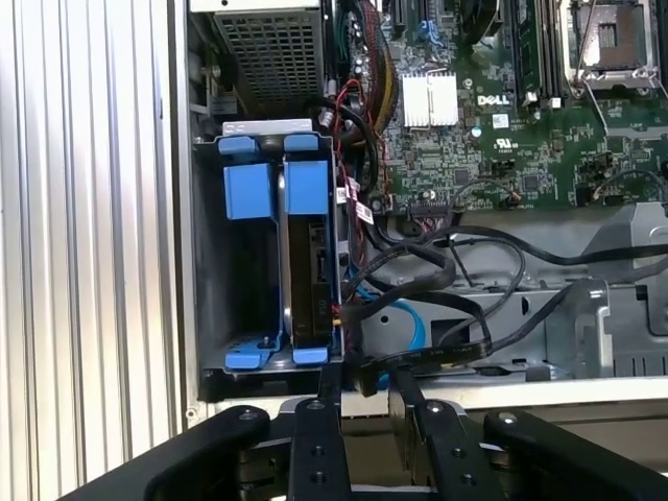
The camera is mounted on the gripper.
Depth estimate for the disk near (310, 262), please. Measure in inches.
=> 8 in.
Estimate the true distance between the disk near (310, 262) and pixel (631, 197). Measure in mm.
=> ~300 mm
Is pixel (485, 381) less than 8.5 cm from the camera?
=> no
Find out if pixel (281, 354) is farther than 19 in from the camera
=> no
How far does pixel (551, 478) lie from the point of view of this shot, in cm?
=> Close to 8 cm.
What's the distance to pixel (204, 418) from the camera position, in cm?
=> Its depth is about 19 cm.
